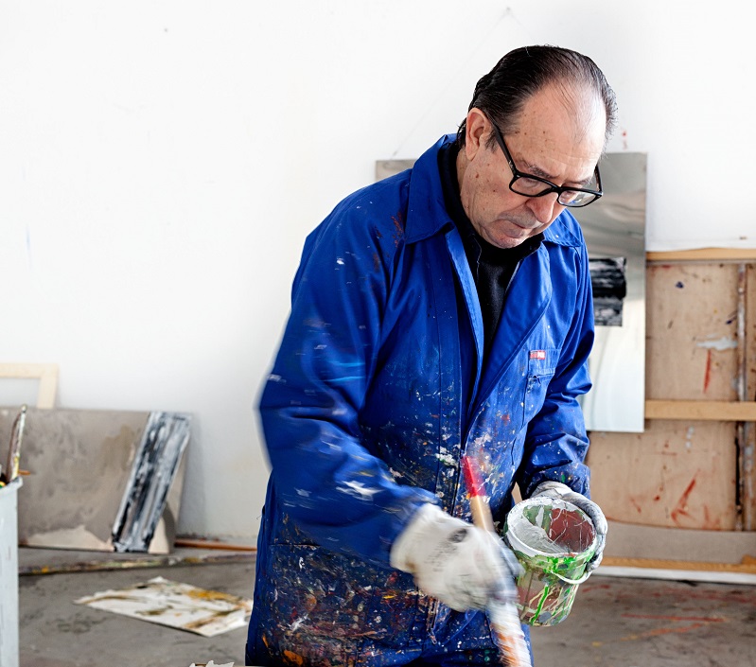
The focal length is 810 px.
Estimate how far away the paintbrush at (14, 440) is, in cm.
243.4
